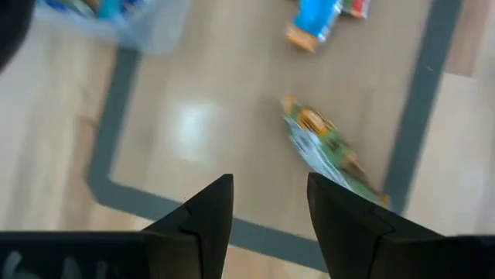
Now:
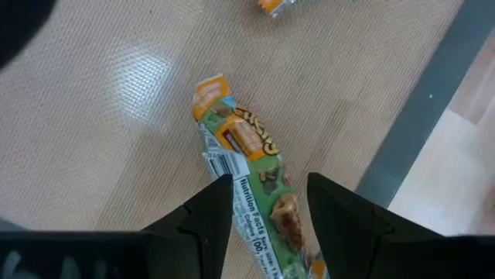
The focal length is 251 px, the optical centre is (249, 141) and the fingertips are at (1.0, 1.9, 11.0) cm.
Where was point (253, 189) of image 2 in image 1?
[325, 152]
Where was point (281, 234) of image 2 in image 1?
[350, 174]
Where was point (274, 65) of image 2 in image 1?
[320, 77]
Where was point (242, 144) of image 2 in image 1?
[313, 126]
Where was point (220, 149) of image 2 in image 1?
[300, 132]
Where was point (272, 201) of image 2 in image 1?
[340, 157]
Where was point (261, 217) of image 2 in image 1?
[334, 167]
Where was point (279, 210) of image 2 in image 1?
[346, 161]
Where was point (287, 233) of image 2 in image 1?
[355, 172]
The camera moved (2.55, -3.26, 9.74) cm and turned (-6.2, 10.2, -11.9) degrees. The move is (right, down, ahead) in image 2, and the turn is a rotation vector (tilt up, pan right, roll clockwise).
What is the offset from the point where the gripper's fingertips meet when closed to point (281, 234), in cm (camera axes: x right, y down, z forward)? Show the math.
In image 1: (350, 174)
Lens distortion: small
Without the rotation = (350, 174) rotated by (6.2, -10.2, 11.9) degrees = (295, 160)
Disparity in y = 160 − 234 = -74 px
Pixels from centre = 160 − 141 = 19 px
Depth = (focal length × move down − pixels from centre × move ahead) / disparity = (251 × (-3.26) − 19 × 9.74) / (-74) = (-818.26 − 185.06) / (-74) = -1003.32 / (-74) = 13.6 cm
Right of the camera = (x − centre x) × depth / focal length = (281 − 249) × 13.6 / 251 = 1.7 cm
Down from the camera = (y − centre y) × depth / focal length = (234 − 141) × 13.6 / 251 = 5.0 cm
From the fingertips = (right, down, depth) − fingertips = (1.7, 5.0, 13.6) − (1.0, 1.9, 11.0) = (0.7, 3.1, 2.6) cm
Between the fingers? no
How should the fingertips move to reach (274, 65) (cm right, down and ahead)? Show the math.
In image 1: (320, 77)
Lens distortion: small, but there's too little parallax to triangulate reliably
Estimated depth ≈ 14.4 cm
Right of the camera = (x − centre x) × depth / focal length = (274 − 249) × 14.4 / 251 = 1.4 cm
Down from the camera = (y − centre y) × depth / focal length = (65 − 141) × 14.4 / 251 = -4.4 cm
From the fingertips = (right, down, depth) − fingertips = (1.4, -4.4, 14.4) − (1.0, 1.9, 11.0) = (0.4, -6.3, 3.4) cm
Between the fingers? no
